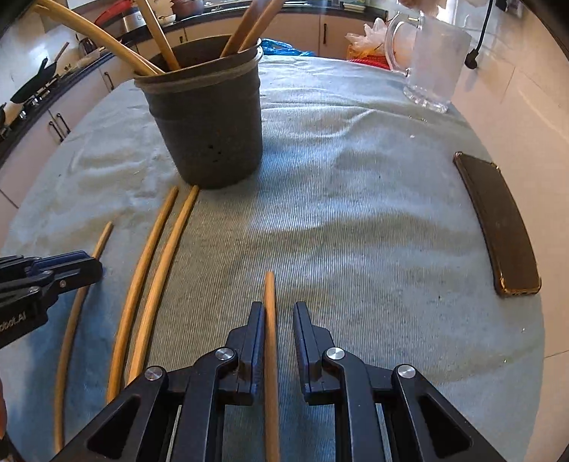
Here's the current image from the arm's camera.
Prompt: Point column 379, row 88: less than 12 cm from camera?
Response: nope

Prompt: Is it point column 301, row 122 or point column 269, row 414 that's farther from the camera?
Response: point column 301, row 122

Prompt: What's the camera depth reading for point column 146, row 271 in centimeters?
Response: 13.5

Prompt: What is the depth value of point column 335, row 306 in centimeters?
Response: 12.7

Prompt: Estimate how far from the lens point column 154, row 300 is. Answer in centimeters.
Response: 12.2

Prompt: From this vantage point, how far off is point column 283, row 311 in centimeters?
Response: 12.5

Prompt: Judging from the image, how far is point column 335, row 306 from point column 283, row 311 in centimeters?
Response: 3.0

